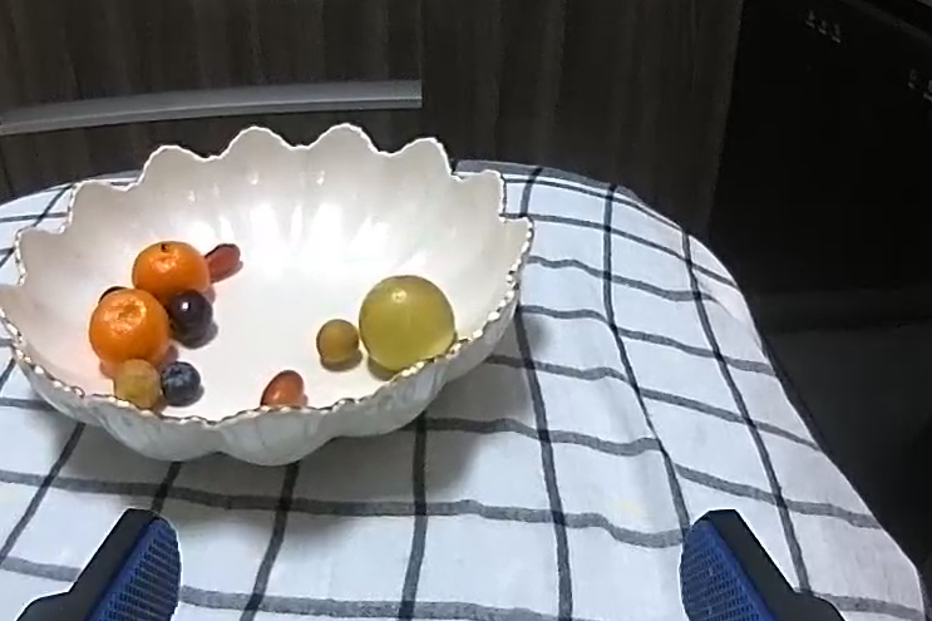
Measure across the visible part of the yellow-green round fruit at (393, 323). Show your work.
Real size ≈ 4.6 cm
Endpoints: (361, 338), (449, 300)
Apparent size = √((449 - 361)² + (338 - 300)²) = 96 px
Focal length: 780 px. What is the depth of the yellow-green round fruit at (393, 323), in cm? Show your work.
Distance = focal length · real size / apparent size = 780 · 4.6 / 96 = 37.4 cm
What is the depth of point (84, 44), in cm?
87.7
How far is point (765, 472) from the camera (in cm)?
32.6
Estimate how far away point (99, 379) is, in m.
0.378
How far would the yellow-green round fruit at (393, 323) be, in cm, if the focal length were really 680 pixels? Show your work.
Distance = focal length · real size / apparent size = 680 · 4.6 / 96 = 32.6 cm
